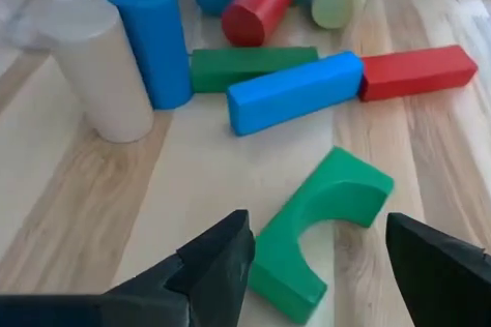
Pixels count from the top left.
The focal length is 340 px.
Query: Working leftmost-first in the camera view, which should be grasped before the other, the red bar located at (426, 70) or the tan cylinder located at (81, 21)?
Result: the tan cylinder
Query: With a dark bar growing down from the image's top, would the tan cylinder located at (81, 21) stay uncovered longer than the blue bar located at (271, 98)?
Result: no
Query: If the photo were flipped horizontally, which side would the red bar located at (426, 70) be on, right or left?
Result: left
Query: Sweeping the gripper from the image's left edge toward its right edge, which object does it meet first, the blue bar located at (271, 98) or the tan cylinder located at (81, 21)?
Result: the tan cylinder
